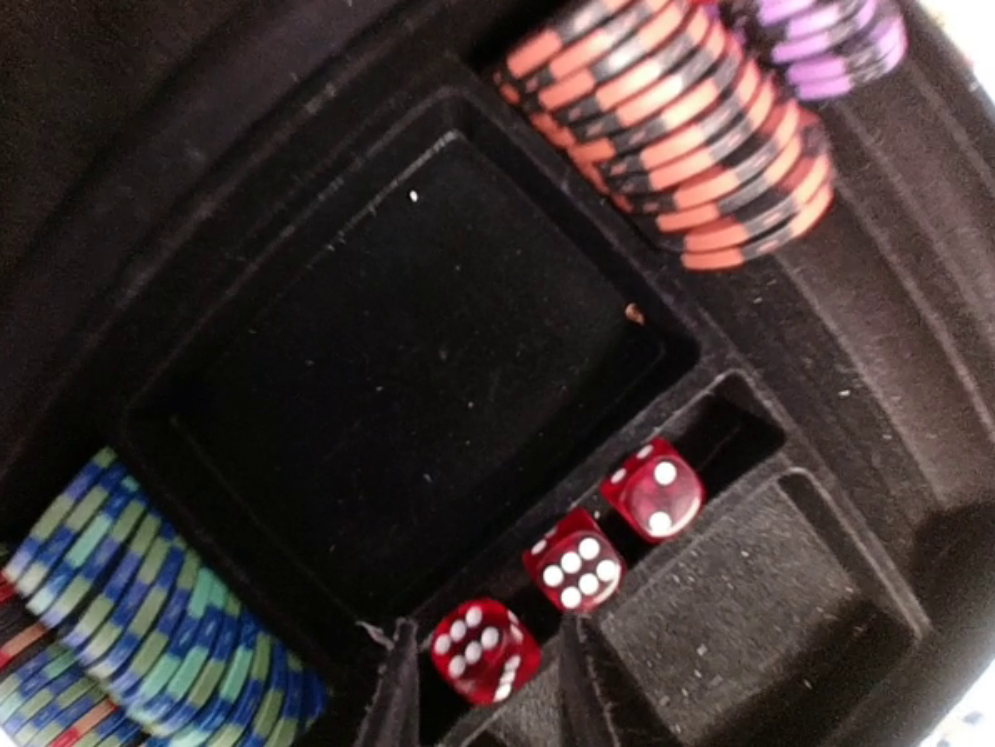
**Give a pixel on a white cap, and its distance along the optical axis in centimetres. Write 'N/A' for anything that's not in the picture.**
N/A

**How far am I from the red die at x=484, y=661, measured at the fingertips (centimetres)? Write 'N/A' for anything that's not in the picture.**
Around 0.8 centimeters, I'd say.

